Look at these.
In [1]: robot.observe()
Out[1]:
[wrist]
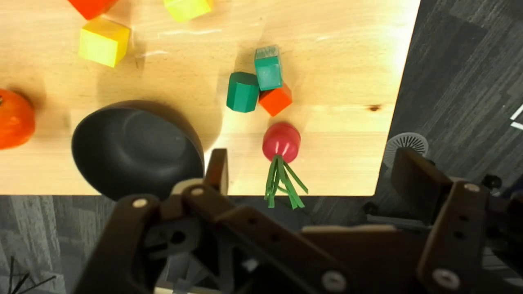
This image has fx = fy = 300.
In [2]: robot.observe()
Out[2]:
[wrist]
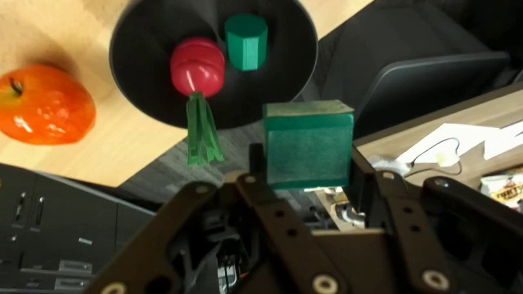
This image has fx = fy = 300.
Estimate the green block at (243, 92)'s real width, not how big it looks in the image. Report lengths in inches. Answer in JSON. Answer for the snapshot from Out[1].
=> {"estimate_in": 1.6}
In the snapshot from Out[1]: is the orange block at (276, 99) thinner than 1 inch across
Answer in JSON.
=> {"estimate": false}
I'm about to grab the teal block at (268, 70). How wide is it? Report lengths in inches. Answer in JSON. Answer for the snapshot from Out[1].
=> {"estimate_in": 1.2}
